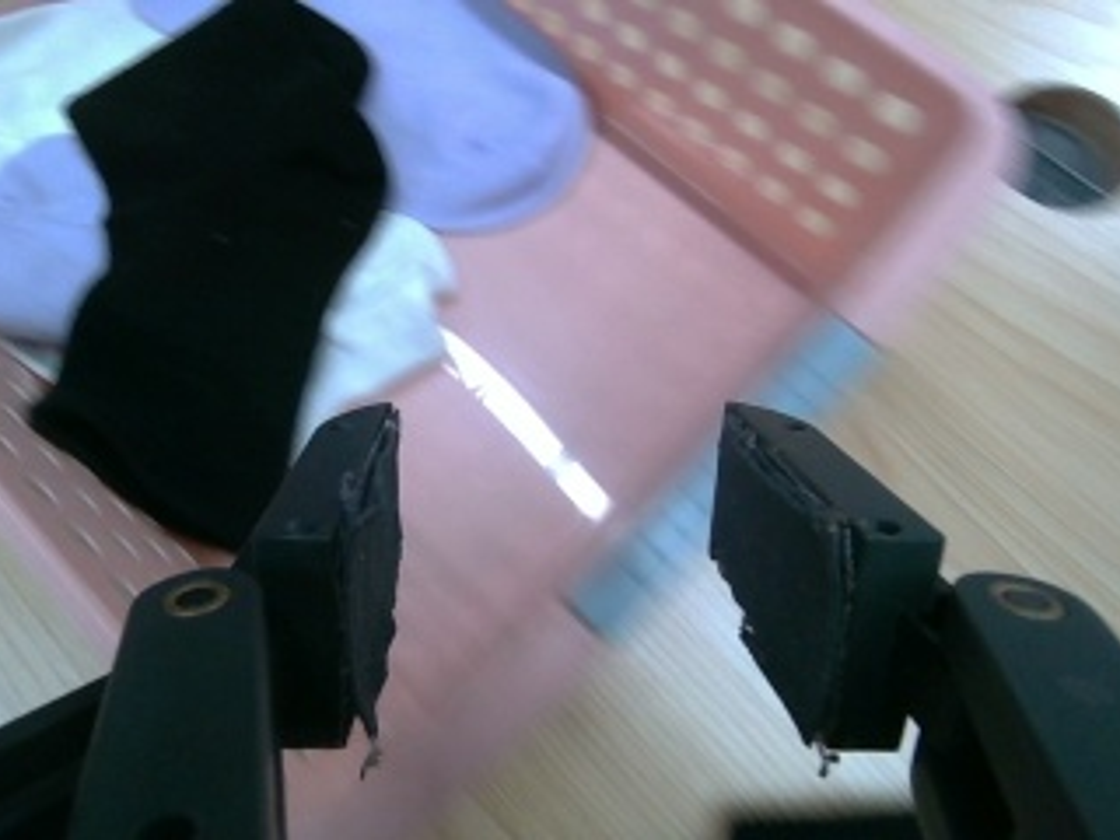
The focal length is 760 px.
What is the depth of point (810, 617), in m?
0.075
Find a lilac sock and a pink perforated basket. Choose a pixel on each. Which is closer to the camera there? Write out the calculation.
Lilac sock: at (474, 113), depth ≈ 25.4 cm
Pink perforated basket: at (799, 159), depth ≈ 20.9 cm
Depths: 20.9 < 25.4
Answer: pink perforated basket
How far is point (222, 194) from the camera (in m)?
0.232
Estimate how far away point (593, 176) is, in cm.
25.1
